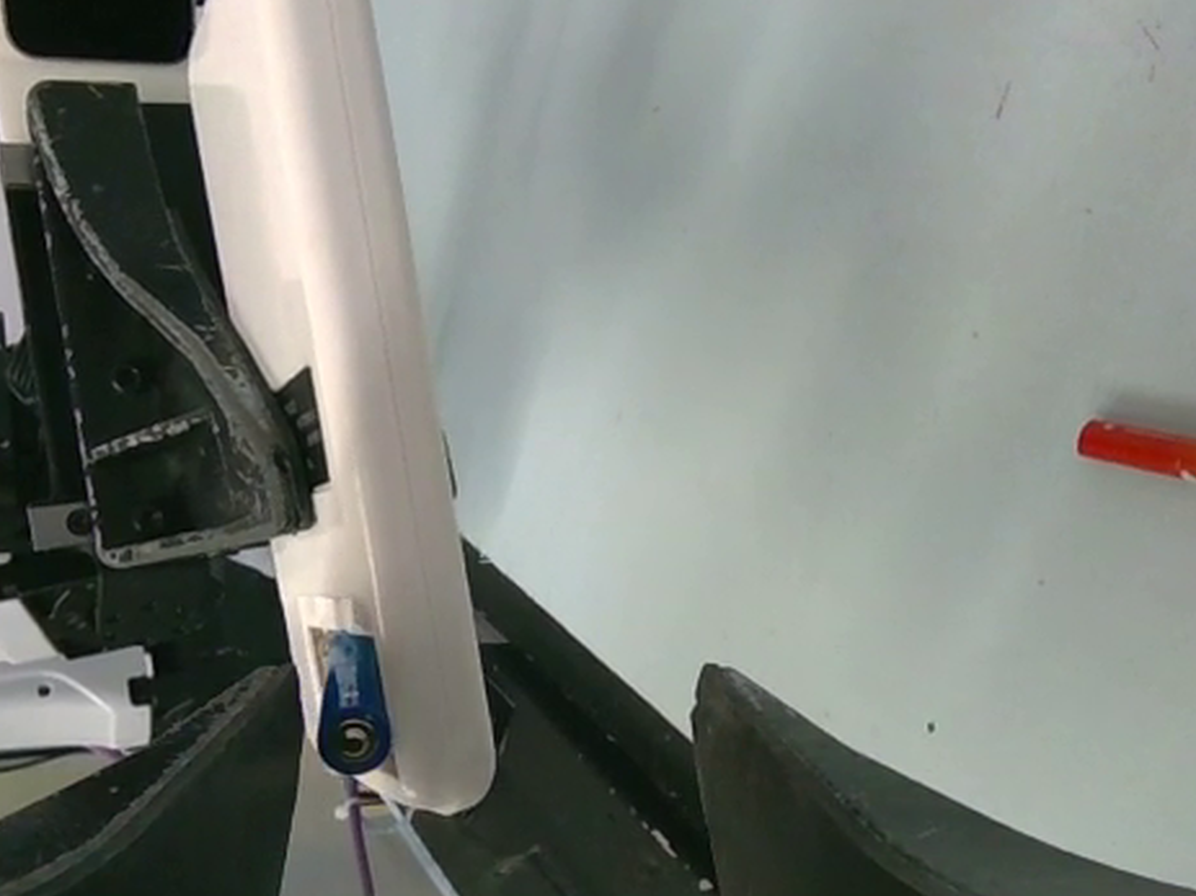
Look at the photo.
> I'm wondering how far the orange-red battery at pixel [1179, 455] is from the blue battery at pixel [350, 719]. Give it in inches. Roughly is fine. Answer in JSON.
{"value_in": 9}
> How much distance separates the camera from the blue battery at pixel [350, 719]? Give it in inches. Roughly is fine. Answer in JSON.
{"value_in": 6}
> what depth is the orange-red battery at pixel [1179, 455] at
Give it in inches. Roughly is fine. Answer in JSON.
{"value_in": 10}
